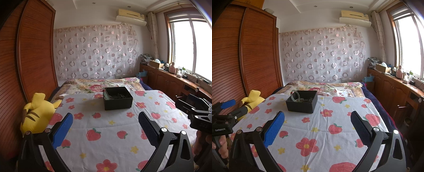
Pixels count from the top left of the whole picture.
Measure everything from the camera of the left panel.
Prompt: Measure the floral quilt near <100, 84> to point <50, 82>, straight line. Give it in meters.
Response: 0.810 m.

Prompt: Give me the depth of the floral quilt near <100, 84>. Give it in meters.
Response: 1.346 m.

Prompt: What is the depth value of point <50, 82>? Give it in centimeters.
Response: 100.2 cm.

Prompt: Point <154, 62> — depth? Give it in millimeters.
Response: 1611 mm.

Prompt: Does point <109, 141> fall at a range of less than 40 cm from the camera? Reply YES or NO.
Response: YES.

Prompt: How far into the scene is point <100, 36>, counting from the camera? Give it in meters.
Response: 1.765 m.

